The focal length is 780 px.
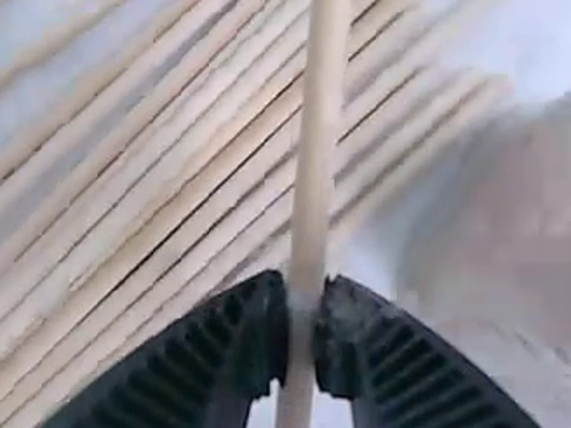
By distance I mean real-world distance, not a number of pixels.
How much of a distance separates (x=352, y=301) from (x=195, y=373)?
0.03 meters

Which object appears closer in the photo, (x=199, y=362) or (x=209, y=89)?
(x=199, y=362)

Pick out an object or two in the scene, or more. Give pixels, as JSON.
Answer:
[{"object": "single chopstick", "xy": [329, 23]}]

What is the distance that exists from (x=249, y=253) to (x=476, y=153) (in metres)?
0.07

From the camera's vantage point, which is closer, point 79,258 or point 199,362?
point 199,362

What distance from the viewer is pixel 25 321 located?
198mm

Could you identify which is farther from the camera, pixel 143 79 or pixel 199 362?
pixel 143 79

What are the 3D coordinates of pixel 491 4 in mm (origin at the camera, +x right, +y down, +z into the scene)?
(58, -59, 217)

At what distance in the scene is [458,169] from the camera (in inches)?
8.38

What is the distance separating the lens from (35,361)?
197 mm

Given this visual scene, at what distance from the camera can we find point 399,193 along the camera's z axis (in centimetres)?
21.2

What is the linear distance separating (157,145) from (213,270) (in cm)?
3.6

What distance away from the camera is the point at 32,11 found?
0.691 ft

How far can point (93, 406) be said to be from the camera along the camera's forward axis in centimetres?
10.3

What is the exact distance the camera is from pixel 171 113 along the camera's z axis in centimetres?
20.9

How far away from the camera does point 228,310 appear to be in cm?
12.7

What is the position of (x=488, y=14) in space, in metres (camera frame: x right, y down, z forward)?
(0.057, -0.056, 0.217)

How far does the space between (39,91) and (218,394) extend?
128 millimetres
